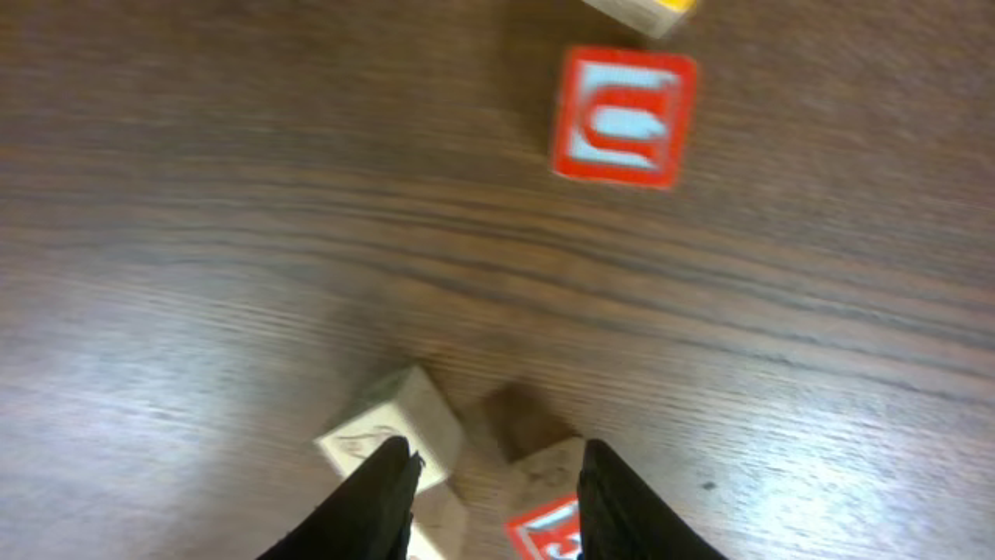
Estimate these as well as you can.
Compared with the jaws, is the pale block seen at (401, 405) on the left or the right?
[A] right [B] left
B
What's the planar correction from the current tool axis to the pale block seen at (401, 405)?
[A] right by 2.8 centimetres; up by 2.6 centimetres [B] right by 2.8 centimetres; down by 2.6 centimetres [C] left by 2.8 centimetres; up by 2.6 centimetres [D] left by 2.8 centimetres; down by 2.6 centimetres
D
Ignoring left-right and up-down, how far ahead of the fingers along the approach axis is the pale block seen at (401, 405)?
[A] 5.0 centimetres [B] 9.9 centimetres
A
